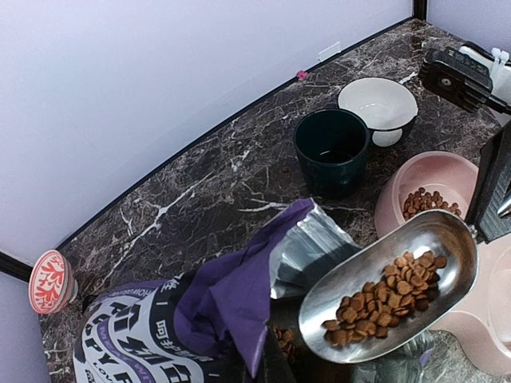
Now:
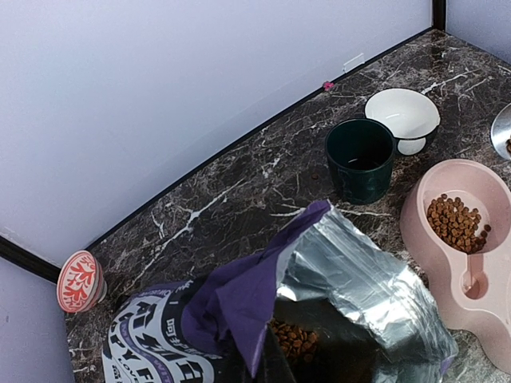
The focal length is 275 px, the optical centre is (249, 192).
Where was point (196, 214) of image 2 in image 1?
[164, 210]
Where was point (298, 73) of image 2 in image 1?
[270, 63]
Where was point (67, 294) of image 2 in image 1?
[39, 295]
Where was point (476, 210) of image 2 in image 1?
[456, 204]
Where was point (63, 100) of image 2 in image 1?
[27, 95]
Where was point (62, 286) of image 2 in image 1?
[34, 287]
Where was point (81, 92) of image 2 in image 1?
[44, 87]
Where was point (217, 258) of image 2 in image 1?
[185, 255]
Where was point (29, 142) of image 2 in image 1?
out of view
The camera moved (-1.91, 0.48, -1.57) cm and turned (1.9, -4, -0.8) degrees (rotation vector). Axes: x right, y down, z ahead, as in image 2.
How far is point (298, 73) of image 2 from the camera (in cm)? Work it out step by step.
Same point in image 1: (270, 63)
Lens distortion: too large to triangulate
Estimated depth ~ 49.6 cm
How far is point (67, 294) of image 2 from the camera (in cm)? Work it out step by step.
Same point in image 1: (39, 295)
Lens distortion: too large to triangulate
Estimated depth ~ 39.8 cm
